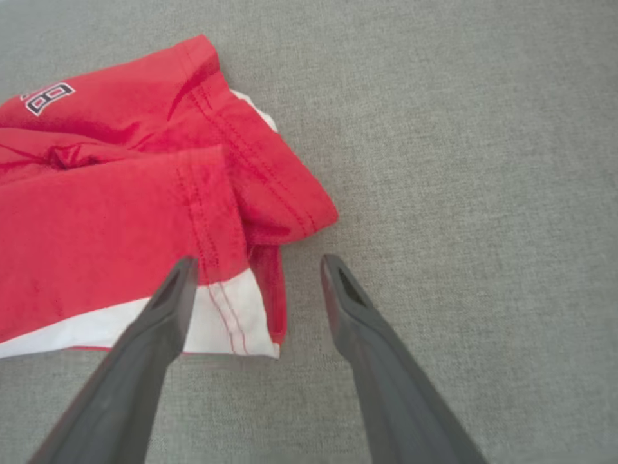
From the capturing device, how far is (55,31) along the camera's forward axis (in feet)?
0.735

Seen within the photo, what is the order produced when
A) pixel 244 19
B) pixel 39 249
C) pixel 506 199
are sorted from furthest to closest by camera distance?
1. pixel 244 19
2. pixel 506 199
3. pixel 39 249

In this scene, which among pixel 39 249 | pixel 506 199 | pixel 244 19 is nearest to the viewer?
pixel 39 249

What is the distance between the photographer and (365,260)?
0.501 ft

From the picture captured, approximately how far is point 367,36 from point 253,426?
22.0 centimetres

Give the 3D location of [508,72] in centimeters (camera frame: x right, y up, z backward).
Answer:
(10.5, 8.4, -18.1)

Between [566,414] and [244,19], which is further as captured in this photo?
[244,19]

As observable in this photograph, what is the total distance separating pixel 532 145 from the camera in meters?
0.167

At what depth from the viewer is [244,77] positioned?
18.9cm

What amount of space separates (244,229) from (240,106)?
0.212ft

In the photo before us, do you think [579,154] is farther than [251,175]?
Yes

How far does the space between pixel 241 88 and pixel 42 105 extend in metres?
0.109

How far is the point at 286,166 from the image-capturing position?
146 millimetres

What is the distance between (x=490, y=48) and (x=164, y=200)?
19.1cm

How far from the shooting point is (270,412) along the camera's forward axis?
137 mm

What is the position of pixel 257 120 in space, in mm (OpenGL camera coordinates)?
(-25, 55, -155)

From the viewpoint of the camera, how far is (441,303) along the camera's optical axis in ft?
0.479

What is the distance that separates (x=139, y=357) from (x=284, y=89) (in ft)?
0.536

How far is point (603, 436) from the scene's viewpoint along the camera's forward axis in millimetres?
131

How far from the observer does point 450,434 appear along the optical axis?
5.4cm

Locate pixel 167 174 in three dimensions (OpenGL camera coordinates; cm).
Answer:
(-5.9, 2.4, -12.5)

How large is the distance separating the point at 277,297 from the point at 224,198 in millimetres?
52

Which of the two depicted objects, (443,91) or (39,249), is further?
(443,91)
